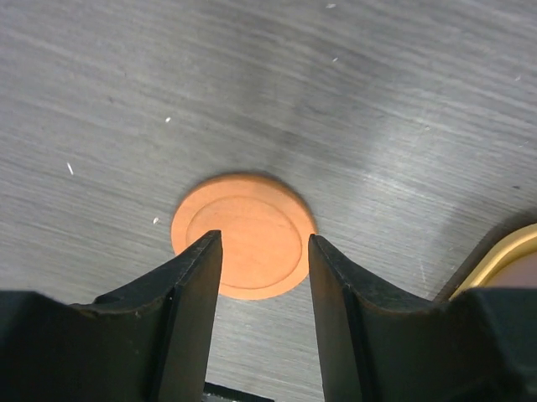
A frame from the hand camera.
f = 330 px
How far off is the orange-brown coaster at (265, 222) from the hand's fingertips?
4.2 cm.

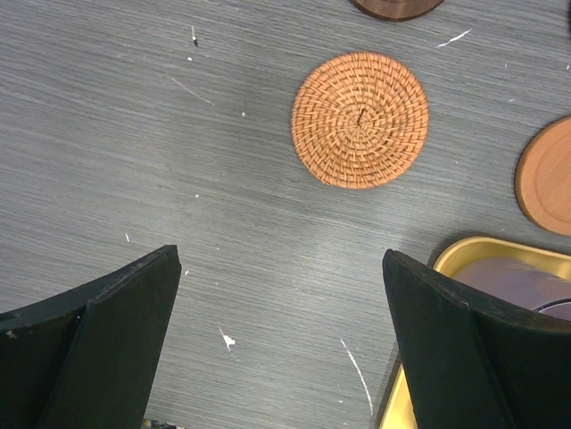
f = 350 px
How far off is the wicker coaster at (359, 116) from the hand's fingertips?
14.8 cm.

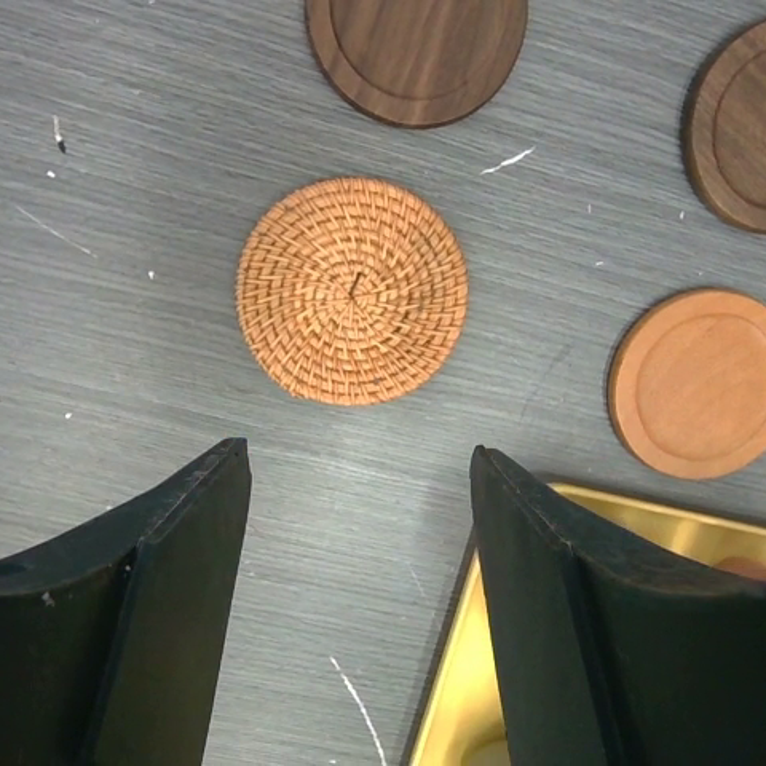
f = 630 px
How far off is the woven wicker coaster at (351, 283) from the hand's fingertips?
13.1 cm.

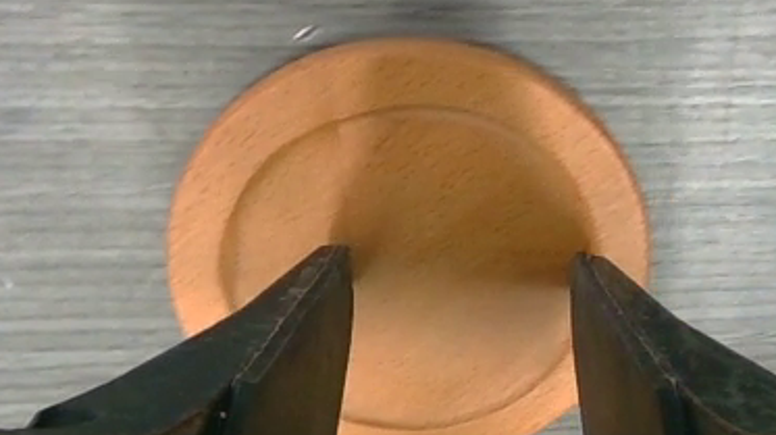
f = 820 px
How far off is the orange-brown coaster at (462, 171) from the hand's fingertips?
1.8 cm.

